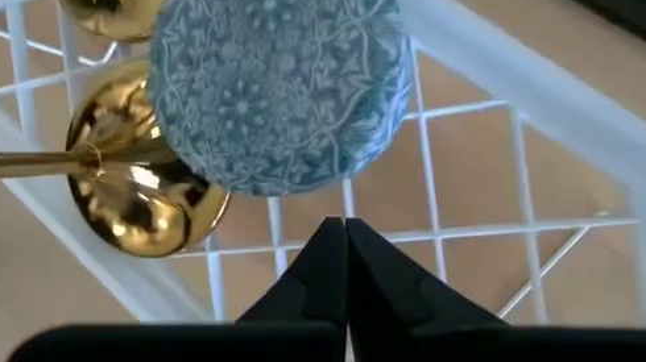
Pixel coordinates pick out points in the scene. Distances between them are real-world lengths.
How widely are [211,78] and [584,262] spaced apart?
0.243 meters

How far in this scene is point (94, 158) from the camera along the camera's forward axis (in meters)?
0.123

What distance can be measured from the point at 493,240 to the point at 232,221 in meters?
0.172

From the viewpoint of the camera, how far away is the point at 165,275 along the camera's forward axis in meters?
0.150

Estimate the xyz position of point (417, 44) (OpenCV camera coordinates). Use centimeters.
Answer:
(2.7, -4.0, 12.4)

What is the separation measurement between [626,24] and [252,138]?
9.44 inches

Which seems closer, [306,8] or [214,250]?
[306,8]

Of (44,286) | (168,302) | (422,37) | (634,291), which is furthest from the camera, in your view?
(44,286)

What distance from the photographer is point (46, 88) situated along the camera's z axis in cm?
33.9

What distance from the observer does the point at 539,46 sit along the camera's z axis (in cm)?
24.8

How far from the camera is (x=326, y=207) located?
287 mm

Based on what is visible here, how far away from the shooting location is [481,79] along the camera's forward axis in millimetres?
118

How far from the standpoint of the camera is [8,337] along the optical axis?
0.366 metres

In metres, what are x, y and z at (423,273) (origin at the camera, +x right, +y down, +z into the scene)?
(0.018, 0.016, 0.077)

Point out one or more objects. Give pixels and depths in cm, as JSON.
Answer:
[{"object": "round blue-grey patterned candle", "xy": [276, 62], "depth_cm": 9.1}]

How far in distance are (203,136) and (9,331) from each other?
391 millimetres

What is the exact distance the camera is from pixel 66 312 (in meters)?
0.348

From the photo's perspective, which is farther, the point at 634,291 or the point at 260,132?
the point at 634,291
